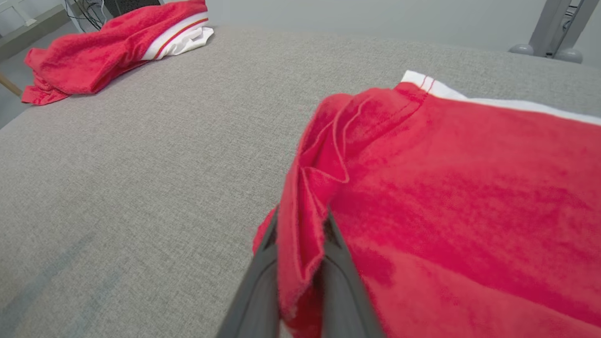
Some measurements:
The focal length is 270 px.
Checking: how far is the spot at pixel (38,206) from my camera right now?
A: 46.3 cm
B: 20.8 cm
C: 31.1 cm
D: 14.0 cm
B
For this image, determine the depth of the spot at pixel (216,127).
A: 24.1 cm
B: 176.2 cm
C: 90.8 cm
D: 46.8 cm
A
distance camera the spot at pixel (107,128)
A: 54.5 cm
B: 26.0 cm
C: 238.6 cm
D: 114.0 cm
B
